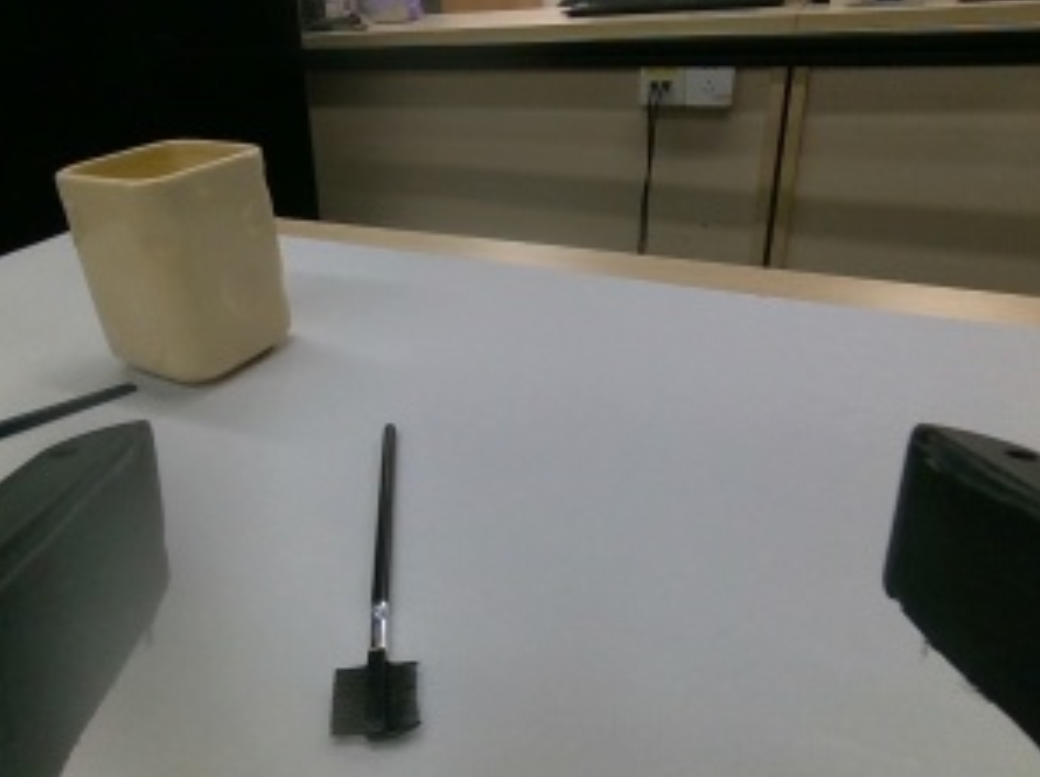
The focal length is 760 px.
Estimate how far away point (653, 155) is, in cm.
146.1
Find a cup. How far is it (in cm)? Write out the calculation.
Position in the image: (169, 215)
Edges: (89, 284), (276, 238)
Apparent size = sqrt((276 - 89)**2 + (284 - 238)**2) = 193 px
Real size ~ 9.8 cm
Depth = focal length * real size / apparent size = 760 * 9.8 / 193 = 38.6 cm
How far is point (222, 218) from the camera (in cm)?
37.5
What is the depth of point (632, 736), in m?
0.203
